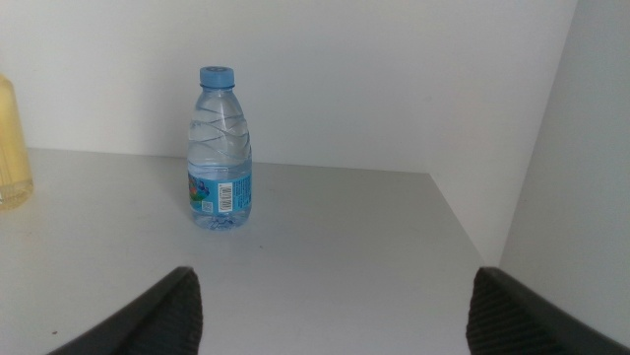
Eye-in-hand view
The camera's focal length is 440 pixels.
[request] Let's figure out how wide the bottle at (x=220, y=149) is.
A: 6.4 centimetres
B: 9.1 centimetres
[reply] A
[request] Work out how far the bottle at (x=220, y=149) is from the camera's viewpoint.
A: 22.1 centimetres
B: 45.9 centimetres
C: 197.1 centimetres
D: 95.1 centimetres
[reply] B
